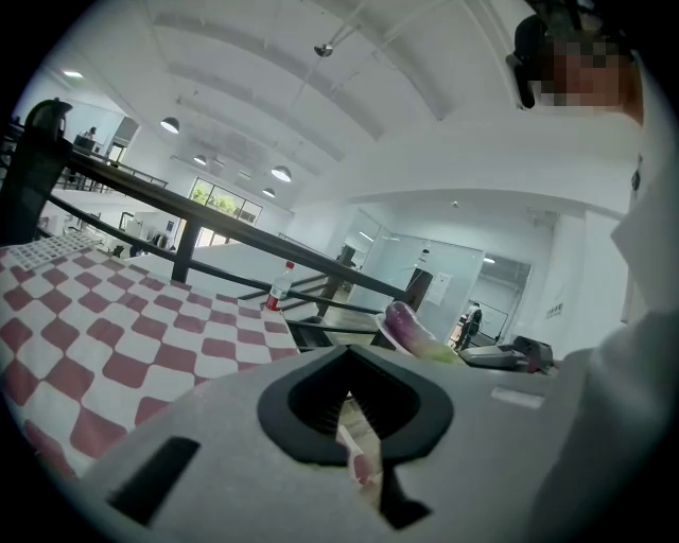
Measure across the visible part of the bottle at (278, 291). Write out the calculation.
True span ~ 20.3 cm
Endpoints: (270, 308), (292, 262)
Span in the image = sqrt((292 - 270)**2 + (308 - 262)**2) = 51 px
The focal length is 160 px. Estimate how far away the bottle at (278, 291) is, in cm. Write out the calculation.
Depth = focal length * true span / span in the image = 160 * 20.3 / 51 = 63.7 cm
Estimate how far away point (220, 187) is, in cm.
498.9
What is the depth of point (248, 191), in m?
5.455
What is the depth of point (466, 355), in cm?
18.0
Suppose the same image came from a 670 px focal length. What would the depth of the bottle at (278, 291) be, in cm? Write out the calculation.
Depth = focal length * true span / span in the image = 670 * 20.3 / 51 = 266.7 cm
